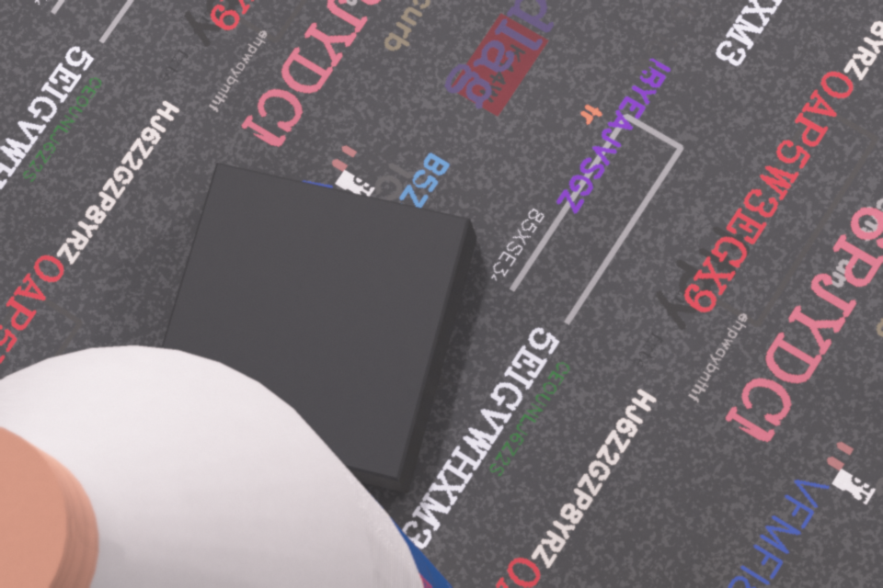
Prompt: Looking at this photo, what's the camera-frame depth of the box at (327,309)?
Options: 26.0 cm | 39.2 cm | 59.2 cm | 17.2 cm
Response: 59.2 cm

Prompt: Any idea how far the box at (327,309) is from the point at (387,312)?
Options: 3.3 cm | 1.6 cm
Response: 1.6 cm

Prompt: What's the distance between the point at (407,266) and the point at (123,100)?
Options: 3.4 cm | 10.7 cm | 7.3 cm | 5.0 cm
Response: 10.7 cm

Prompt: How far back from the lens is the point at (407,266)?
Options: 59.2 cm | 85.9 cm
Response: 59.2 cm

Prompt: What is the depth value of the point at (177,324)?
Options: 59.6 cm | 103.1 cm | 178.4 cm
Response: 59.6 cm

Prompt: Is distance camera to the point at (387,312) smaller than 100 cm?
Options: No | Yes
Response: Yes

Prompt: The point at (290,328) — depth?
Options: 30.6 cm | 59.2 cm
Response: 59.2 cm

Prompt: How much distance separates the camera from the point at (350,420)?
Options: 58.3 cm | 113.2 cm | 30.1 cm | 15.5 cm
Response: 58.3 cm

